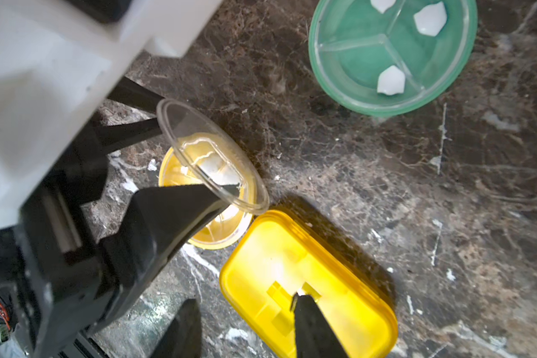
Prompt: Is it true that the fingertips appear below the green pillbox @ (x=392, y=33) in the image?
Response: Yes

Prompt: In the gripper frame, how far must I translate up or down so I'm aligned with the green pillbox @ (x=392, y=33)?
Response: Up by 7.2 cm

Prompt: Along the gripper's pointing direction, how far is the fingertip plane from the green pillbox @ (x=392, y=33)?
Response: ~9.8 cm

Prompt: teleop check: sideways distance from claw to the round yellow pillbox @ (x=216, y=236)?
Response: Left by 2.3 cm

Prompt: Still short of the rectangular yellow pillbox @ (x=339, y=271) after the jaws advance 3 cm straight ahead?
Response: Yes

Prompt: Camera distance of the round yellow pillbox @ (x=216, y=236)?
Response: ~19.7 cm

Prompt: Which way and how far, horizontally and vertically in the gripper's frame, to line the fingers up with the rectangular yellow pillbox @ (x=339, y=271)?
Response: Right by 5.2 cm; down by 4.4 cm

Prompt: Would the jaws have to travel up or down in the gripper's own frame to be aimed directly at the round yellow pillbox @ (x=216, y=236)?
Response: Down

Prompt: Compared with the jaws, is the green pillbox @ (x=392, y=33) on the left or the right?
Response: Right

